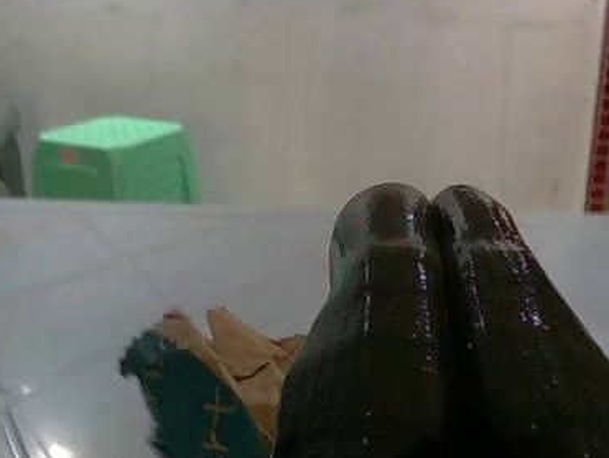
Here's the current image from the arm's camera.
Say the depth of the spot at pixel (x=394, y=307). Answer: 6.8 cm
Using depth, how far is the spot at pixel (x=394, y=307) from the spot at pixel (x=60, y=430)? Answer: 32.5 cm
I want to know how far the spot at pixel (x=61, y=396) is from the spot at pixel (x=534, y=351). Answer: 36.1 cm
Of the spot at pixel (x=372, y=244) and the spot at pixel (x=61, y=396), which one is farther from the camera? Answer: the spot at pixel (x=61, y=396)
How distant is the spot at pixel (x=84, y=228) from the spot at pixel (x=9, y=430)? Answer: 28.0 cm
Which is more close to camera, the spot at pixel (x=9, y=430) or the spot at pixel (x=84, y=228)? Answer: the spot at pixel (x=9, y=430)
